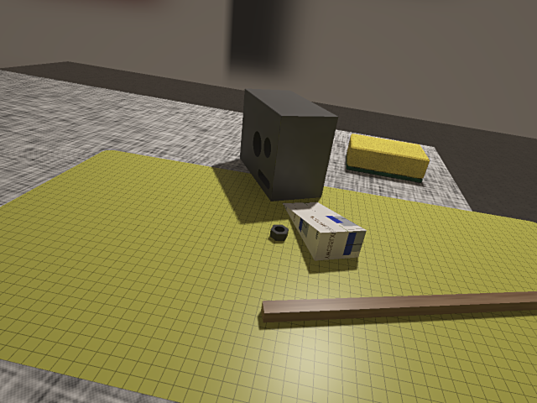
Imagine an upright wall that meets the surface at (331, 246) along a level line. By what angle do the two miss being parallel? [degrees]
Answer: 0
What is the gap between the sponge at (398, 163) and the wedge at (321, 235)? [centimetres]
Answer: 13
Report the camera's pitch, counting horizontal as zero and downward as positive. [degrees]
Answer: 29
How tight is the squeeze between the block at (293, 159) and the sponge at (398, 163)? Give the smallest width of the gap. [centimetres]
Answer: 8
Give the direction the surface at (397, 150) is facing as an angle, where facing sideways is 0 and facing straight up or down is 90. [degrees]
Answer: 89
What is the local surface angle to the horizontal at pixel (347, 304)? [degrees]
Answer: 0
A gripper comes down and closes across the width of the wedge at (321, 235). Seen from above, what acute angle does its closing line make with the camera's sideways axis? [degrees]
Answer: 18
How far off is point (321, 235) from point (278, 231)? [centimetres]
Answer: 6
